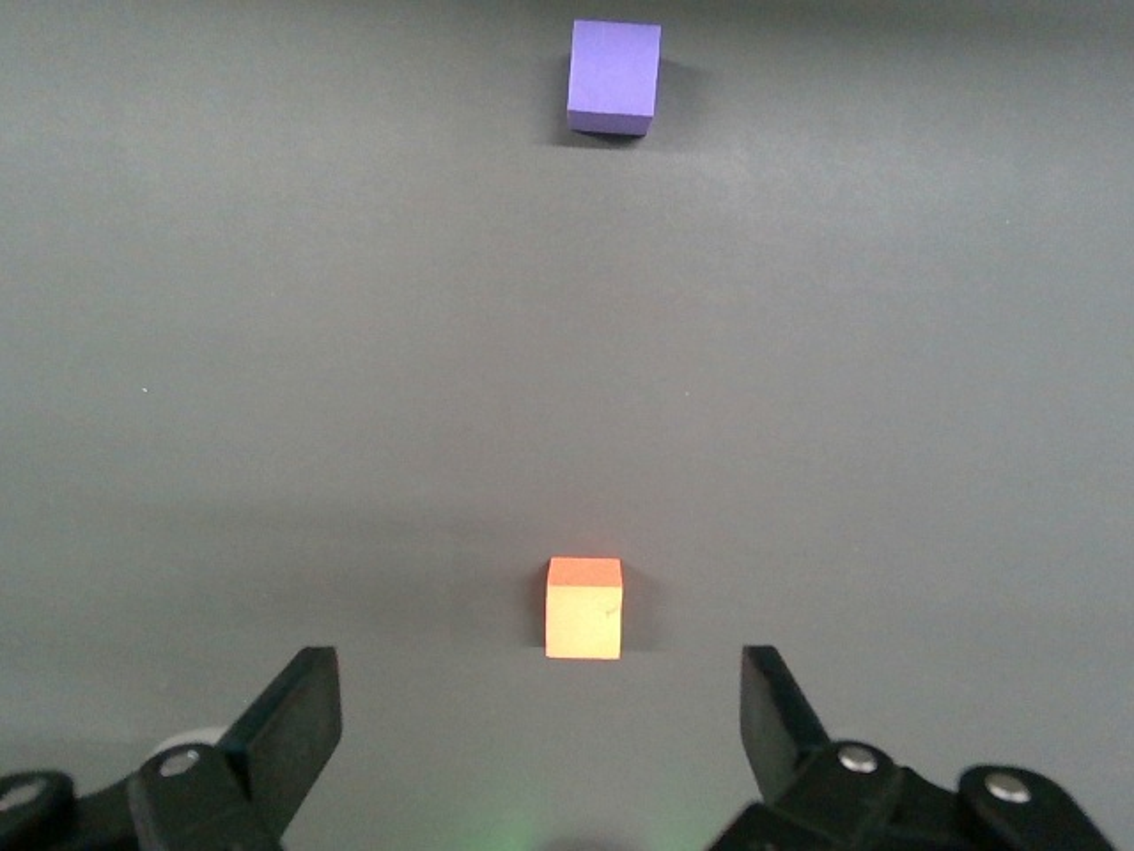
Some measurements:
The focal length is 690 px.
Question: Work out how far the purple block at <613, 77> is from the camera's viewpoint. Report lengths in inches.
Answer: Somewhere near 18.8 inches.

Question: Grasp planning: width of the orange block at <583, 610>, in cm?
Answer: I'd estimate 6.2 centimeters.

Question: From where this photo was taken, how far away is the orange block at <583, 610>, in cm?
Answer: Roughly 54.5 centimeters.

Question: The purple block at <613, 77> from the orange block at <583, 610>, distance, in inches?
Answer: The distance is about 15.6 inches.

